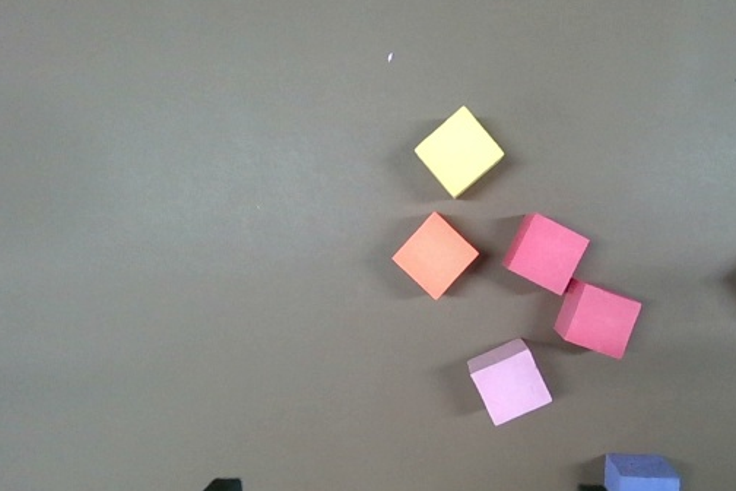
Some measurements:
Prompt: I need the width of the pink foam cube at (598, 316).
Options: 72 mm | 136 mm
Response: 72 mm

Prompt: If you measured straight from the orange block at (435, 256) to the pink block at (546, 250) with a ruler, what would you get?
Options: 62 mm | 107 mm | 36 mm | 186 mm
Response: 107 mm

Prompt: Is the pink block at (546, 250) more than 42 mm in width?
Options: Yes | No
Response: Yes

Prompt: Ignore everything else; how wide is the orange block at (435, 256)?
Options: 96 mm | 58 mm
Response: 58 mm

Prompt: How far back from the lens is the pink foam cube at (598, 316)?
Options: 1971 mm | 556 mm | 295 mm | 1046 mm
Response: 556 mm

